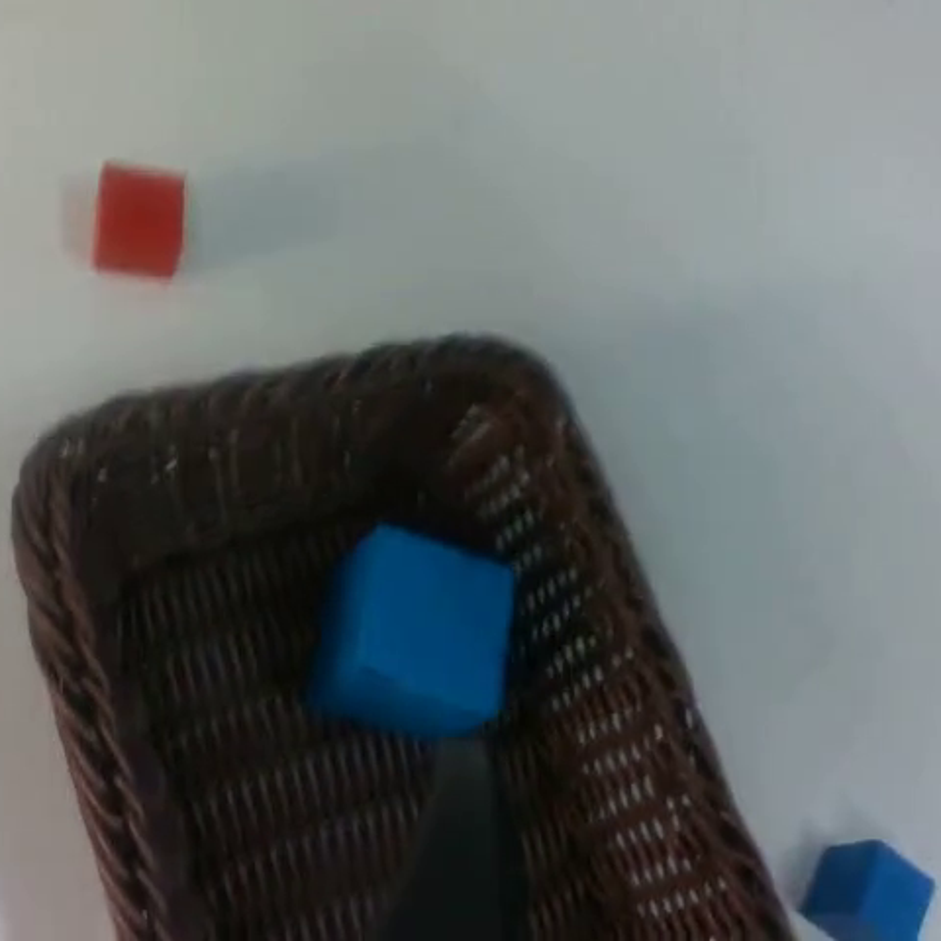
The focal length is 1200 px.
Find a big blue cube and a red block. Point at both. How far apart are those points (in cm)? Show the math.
Big blue cube: at (412, 630), depth ≈ 36.4 cm
Red block: at (138, 218), depth ≈ 42.3 cm
Difference across the image ≈ 16.7 cm
Depth difference = 42.3 - 36.4 = 5.9 cm
Straight-line distance = √(difference across the image² + depth difference²) = √(16.7² + 5.9²) = 17.7 cm
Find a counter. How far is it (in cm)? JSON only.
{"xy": [663, 214], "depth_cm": 53.9}
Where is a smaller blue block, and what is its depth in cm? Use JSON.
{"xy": [863, 892], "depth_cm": 42.7}
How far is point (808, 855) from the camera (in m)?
0.45
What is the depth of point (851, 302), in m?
0.56
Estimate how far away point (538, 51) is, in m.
0.55
